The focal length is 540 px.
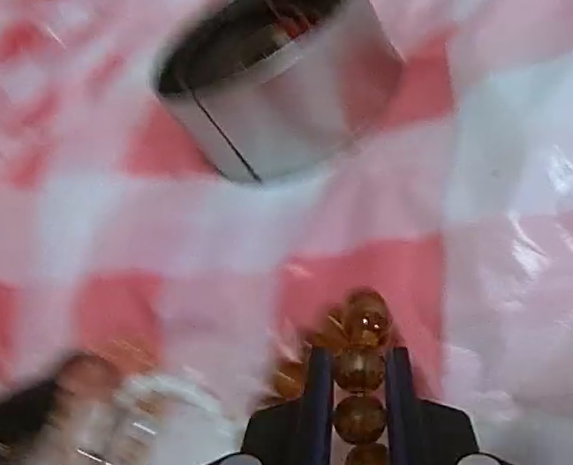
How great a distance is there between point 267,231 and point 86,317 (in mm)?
88

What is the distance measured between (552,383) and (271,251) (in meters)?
0.108

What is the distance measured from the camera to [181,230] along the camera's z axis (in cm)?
22.4

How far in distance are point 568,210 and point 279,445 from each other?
0.094 meters

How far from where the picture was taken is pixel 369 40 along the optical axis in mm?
200

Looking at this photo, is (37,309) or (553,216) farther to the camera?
(37,309)

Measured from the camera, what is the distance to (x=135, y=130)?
0.898ft

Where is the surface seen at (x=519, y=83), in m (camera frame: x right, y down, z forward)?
(0.073, -0.048, 0.157)

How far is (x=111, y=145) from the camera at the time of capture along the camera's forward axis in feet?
0.888

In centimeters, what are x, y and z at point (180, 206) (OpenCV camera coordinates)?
(-4.7, -1.1, 23.6)

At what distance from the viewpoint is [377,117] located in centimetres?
20.8

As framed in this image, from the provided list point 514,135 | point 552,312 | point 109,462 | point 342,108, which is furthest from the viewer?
point 342,108

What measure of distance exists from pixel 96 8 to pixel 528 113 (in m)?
0.500

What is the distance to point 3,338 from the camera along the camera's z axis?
250 mm

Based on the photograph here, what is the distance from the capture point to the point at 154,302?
20.4 centimetres

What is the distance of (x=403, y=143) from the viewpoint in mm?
186

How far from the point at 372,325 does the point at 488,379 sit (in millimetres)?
33

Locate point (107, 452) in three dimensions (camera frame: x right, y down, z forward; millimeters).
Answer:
(-67, 79, 180)

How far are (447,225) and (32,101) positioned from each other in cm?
42.8

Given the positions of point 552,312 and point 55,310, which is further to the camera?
point 55,310

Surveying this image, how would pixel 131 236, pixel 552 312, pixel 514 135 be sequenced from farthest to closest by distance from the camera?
pixel 131 236
pixel 514 135
pixel 552 312

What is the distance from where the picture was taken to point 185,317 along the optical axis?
0.632 ft

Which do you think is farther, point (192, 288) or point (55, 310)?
point (55, 310)
